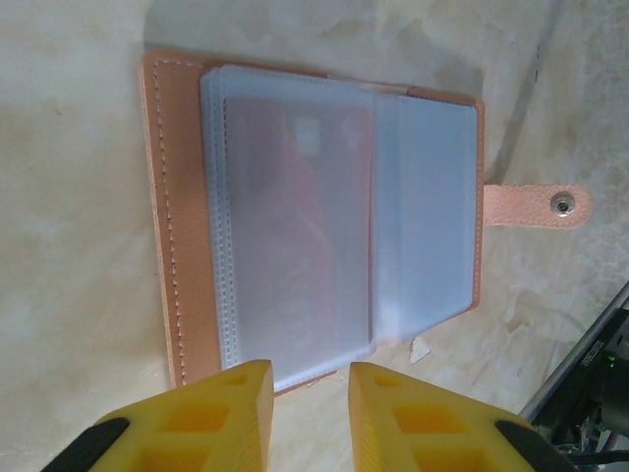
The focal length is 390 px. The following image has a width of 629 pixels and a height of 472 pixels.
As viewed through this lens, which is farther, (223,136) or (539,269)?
(539,269)

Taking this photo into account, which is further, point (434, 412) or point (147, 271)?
point (147, 271)

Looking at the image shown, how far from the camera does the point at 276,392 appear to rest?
4.91 inches

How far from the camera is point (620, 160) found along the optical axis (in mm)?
344

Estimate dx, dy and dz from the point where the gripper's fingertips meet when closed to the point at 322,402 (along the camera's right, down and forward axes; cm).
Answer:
(0.5, 2.8, 5.4)

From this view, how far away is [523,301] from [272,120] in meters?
0.215

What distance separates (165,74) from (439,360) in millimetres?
175

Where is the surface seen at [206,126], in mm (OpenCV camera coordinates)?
(-27, -30, 103)

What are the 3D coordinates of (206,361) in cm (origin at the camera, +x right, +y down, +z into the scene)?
(-2.9, 3.5, 11.1)

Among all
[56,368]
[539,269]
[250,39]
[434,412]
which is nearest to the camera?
[434,412]

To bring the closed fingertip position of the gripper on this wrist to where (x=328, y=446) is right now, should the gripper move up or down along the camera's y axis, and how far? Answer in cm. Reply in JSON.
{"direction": "down", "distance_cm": 4.8}

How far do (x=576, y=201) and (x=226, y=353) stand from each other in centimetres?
17.1

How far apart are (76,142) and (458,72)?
0.163 m

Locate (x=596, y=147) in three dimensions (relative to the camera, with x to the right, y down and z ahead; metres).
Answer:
(0.227, -0.073, 0.301)

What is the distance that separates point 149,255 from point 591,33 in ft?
1.093

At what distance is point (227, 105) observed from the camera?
10.5cm

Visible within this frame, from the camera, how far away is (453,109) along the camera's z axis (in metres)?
0.167

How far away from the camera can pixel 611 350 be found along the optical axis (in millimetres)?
350

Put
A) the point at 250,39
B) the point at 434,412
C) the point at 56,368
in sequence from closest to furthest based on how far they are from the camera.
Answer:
the point at 434,412 < the point at 56,368 < the point at 250,39

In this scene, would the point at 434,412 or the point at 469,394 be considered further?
the point at 469,394

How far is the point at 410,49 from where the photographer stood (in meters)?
0.158

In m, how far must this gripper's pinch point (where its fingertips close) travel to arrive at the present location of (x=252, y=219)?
0.047

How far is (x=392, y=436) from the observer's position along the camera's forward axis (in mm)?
61

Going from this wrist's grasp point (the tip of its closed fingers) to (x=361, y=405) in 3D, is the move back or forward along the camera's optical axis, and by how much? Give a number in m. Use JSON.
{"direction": "back", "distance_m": 0.018}

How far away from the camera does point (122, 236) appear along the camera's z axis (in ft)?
0.324

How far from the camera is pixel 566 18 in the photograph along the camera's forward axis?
0.245 meters

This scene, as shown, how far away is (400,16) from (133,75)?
10.9cm
